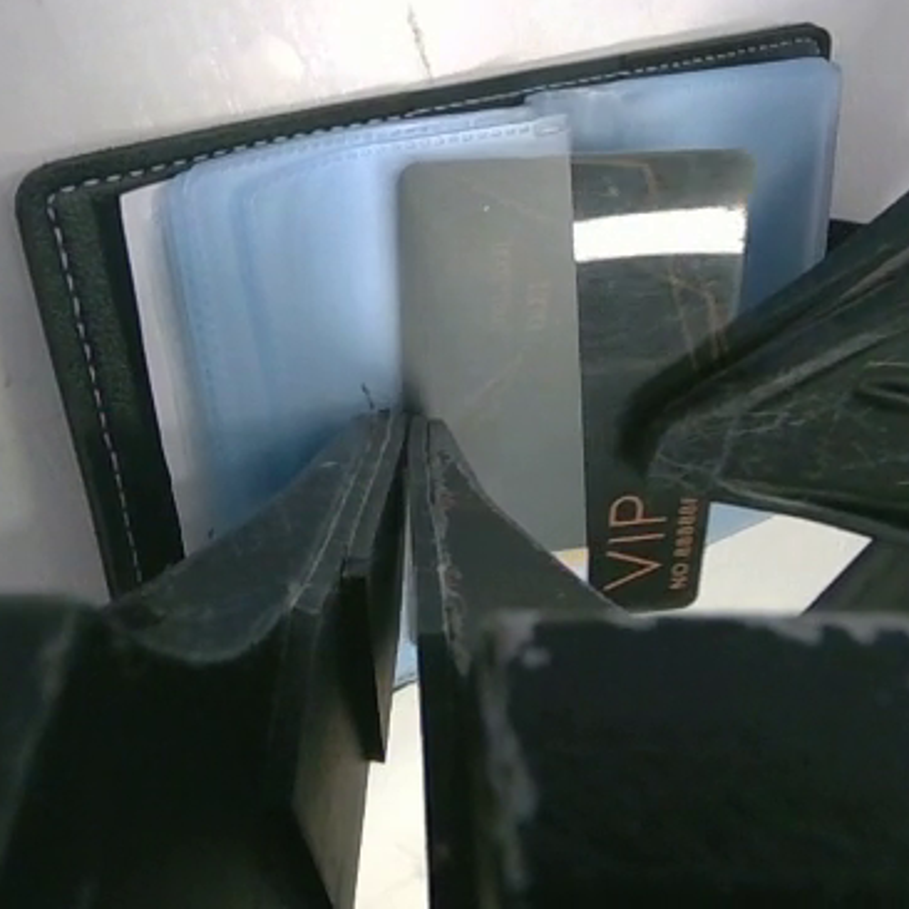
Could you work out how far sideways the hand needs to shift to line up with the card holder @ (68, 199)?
1.5 in to the left to line up with the card holder @ (68, 199).

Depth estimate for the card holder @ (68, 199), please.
It's about 4.5 in away.

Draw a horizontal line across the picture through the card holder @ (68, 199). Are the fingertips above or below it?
In the picture, the fingertips are below the card holder @ (68, 199).

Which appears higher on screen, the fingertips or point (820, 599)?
In the photo, the fingertips appear higher than point (820, 599).

